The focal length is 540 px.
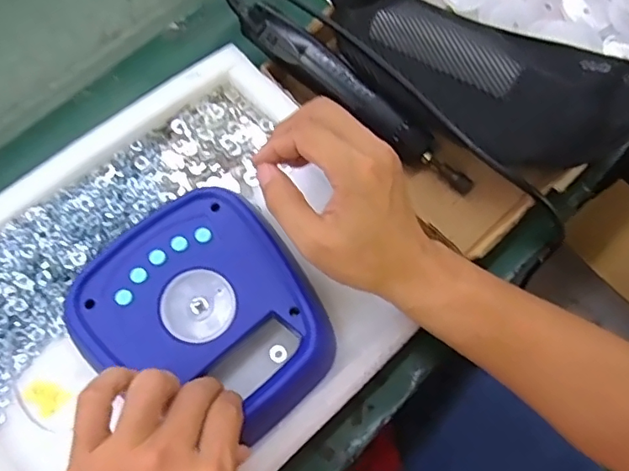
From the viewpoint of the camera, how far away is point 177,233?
1.309 ft

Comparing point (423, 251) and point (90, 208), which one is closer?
point (423, 251)

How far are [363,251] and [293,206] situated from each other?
5.6 cm

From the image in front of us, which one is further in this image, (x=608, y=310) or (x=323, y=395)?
(x=608, y=310)

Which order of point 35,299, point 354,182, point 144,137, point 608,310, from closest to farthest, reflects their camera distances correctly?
1. point 354,182
2. point 35,299
3. point 144,137
4. point 608,310

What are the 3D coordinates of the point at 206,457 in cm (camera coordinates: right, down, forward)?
(-5.9, 12.1, 29.3)

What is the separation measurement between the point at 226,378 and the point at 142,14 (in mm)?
385

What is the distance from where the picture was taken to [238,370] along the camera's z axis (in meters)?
0.404

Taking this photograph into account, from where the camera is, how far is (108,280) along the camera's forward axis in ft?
1.257

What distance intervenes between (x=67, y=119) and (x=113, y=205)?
120mm

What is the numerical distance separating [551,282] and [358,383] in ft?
2.517

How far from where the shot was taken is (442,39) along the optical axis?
49.2 centimetres

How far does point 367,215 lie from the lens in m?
0.342

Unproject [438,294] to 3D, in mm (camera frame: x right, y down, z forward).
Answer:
(86, 41, 371)

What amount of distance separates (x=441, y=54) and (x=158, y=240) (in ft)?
0.990

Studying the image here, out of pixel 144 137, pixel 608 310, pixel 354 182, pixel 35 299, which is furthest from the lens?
pixel 608 310

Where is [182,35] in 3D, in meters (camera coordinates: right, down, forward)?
(-0.131, -0.198, 0.529)

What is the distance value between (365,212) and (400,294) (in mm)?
67

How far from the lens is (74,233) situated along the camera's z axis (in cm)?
42.3

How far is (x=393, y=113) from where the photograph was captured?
46.3 centimetres

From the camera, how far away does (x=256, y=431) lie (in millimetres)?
374

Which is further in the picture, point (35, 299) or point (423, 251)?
point (35, 299)

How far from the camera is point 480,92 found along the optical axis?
482 millimetres
